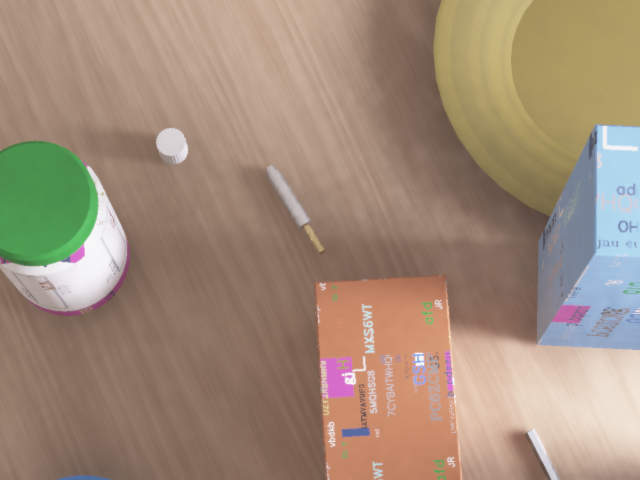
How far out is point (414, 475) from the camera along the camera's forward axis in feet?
2.502

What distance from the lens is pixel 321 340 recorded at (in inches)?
30.69

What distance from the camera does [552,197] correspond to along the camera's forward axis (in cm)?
85.7

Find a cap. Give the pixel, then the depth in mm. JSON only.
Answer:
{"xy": [172, 146], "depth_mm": 868}

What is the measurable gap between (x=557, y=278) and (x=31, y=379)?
0.929 ft

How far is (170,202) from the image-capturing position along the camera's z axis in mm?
876

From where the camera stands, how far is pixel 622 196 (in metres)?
0.670

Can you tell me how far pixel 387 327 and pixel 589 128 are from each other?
18.4cm

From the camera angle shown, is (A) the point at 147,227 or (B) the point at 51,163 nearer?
(B) the point at 51,163

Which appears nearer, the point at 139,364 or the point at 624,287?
the point at 624,287

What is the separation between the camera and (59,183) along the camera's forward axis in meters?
0.755

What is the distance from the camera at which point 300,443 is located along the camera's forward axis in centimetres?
84.2

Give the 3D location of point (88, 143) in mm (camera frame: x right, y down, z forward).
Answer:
(-128, -53, 885)

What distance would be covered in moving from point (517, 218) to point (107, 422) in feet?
0.806

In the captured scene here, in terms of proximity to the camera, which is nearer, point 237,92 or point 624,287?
point 624,287

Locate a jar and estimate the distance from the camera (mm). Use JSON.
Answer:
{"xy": [58, 230], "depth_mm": 749}

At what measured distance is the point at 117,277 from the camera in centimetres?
84.1

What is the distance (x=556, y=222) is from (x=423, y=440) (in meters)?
0.127

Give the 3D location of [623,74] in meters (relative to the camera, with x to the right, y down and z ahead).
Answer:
(0.168, -0.092, 0.888)
